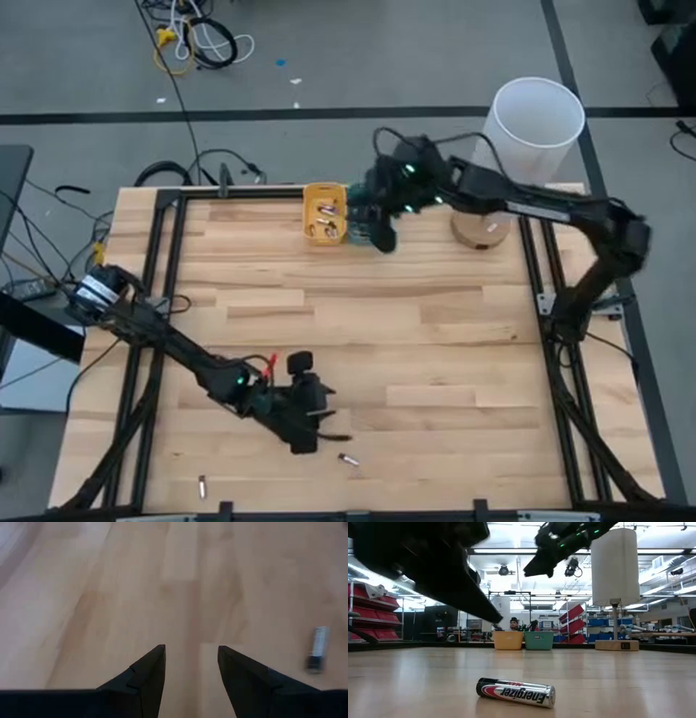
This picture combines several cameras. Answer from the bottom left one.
The estimated depth of the battery at column 318, row 648 from the camera is 15.5 cm.
With respect to the gripper tips, the lateral displacement of the battery at column 318, row 648 is 11.7 cm right.
